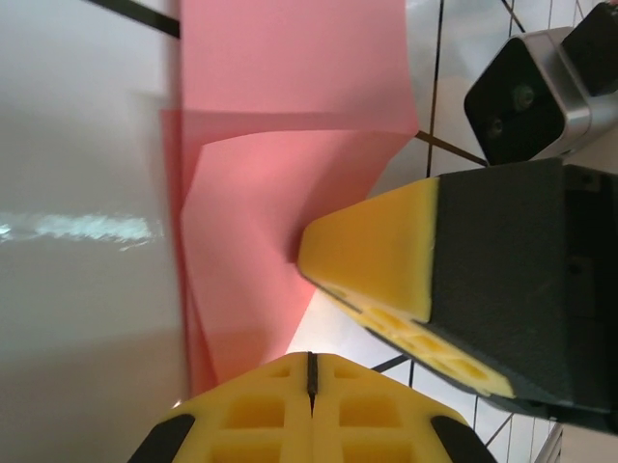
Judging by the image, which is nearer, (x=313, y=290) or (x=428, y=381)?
(x=313, y=290)

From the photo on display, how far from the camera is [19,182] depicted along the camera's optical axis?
65mm

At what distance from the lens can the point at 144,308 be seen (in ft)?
0.272

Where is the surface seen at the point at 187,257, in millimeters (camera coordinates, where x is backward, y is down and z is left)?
(-89, 5, 28)

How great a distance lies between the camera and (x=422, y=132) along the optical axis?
0.554ft

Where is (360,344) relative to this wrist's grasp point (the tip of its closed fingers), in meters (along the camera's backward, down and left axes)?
(-0.053, 0.008, -0.019)

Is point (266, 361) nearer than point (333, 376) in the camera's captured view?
No

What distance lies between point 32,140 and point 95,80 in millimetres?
16

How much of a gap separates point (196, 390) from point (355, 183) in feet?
0.271

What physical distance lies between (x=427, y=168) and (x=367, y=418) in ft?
0.420

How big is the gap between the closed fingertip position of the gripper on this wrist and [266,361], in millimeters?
21

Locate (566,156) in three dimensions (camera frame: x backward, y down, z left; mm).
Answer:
(-139, -28, -95)

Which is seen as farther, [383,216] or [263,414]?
[383,216]

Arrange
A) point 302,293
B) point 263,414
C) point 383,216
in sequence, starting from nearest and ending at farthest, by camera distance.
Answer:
point 263,414 → point 383,216 → point 302,293

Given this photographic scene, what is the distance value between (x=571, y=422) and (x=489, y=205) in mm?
61

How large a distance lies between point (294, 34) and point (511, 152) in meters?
0.094

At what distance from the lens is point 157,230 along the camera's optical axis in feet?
0.275

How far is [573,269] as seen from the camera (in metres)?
0.090

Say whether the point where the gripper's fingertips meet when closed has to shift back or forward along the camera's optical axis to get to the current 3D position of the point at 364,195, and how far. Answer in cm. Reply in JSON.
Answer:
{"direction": "forward", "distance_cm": 4.2}

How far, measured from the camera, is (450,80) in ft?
0.607

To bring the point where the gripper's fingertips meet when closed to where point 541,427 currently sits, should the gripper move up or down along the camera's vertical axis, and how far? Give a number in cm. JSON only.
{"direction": "down", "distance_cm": 19.3}

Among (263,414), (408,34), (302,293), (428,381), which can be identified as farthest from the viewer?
(428,381)

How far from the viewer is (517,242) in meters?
0.086

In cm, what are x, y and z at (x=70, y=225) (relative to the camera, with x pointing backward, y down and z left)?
(-7.1, -0.2, 4.5)

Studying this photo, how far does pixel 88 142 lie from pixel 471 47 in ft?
0.657

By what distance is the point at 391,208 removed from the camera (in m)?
0.093

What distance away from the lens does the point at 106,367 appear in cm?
7.8
